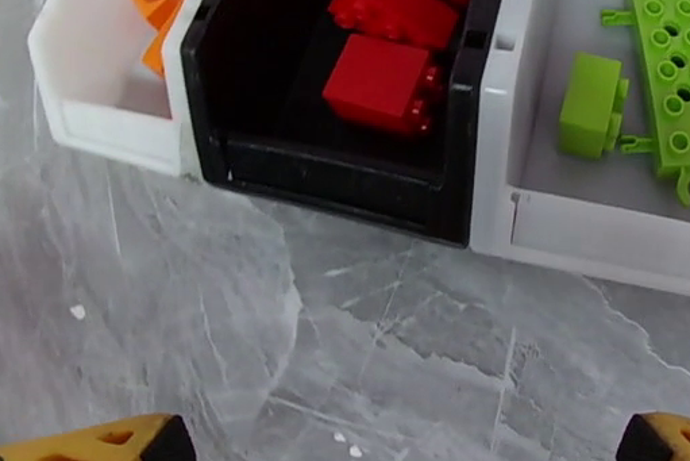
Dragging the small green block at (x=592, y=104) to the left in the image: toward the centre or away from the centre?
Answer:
toward the centre
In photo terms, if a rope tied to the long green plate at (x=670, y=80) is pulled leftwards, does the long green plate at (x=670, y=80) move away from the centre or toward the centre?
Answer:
toward the centre
